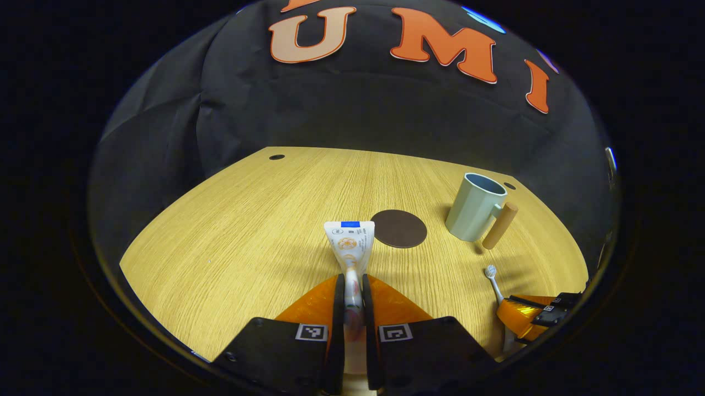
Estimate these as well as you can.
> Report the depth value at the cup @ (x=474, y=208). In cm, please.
22.0
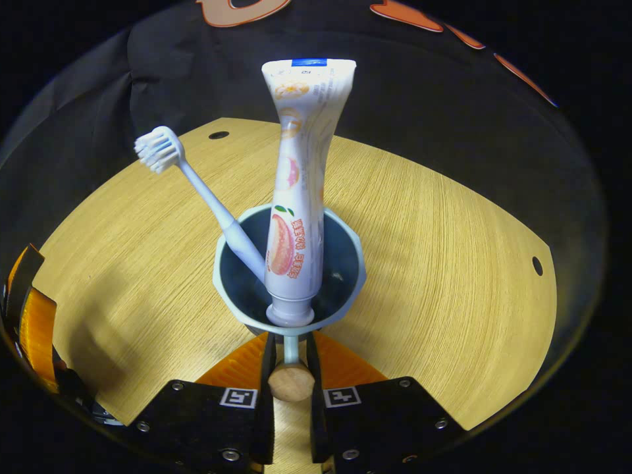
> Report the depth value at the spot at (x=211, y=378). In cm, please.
6.6
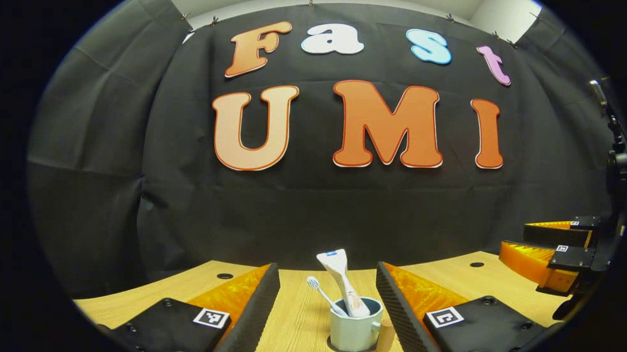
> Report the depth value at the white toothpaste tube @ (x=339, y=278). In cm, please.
27.8
